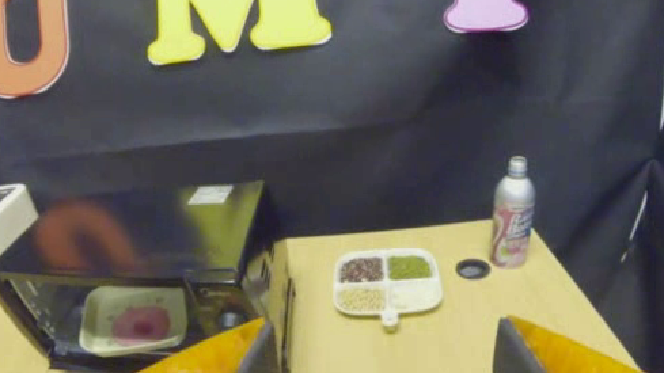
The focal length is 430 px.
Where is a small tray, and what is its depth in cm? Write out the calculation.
Position in the image: (370, 295)
Endpoints: (333, 288), (441, 288)
Size in the image = 441 - 333 = 108 px
Physical size ≈ 15.6 cm
Distance = focal length * physical size / size in the image = 430 * 15.6 / 108 = 62.1 cm
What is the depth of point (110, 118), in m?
0.717
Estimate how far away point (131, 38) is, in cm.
68.0
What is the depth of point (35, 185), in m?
0.691
